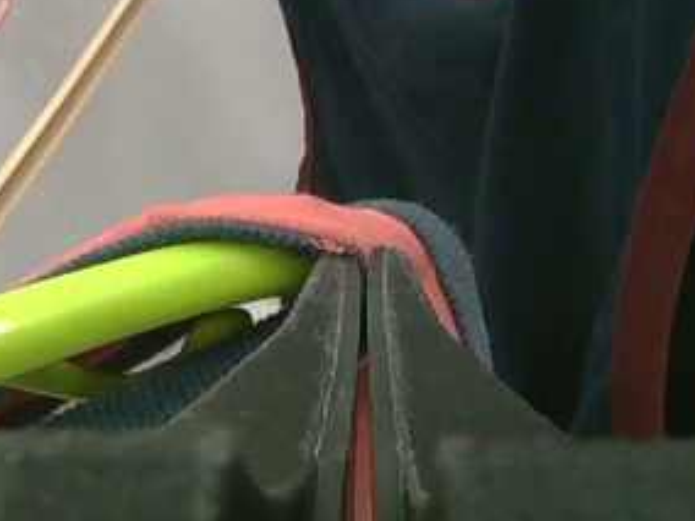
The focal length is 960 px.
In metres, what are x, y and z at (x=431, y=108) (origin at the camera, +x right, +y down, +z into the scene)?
(0.034, -0.061, 0.383)

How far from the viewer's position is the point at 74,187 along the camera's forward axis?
0.793 m

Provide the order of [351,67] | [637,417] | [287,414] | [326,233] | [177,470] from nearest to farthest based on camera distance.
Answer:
[177,470] → [287,414] → [326,233] → [637,417] → [351,67]

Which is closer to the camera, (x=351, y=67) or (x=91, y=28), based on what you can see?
(x=351, y=67)

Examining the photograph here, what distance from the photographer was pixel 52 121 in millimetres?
451

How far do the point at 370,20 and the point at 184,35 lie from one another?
1.441ft

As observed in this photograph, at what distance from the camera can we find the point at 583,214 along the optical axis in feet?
1.102

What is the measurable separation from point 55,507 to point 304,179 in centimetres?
53.1

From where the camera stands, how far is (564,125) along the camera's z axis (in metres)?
0.311

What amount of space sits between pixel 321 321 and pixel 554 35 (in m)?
0.203

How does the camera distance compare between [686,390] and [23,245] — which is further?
[23,245]

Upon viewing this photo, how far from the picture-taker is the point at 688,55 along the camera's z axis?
233 millimetres

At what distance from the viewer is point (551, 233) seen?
35.7cm

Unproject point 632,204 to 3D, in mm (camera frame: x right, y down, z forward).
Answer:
(84, -17, 282)

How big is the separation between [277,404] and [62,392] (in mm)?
65

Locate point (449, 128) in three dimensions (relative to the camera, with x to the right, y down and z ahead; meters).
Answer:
(0.041, -0.053, 0.383)

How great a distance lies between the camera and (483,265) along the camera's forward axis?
1.328 ft

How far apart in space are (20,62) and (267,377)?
2.245 ft

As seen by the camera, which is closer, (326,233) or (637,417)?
(326,233)

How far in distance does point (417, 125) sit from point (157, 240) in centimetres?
28.1

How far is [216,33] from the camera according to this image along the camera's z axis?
32.15 inches

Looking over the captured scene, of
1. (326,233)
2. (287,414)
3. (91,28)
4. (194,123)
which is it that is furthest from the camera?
(194,123)

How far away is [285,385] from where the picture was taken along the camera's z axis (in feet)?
0.306
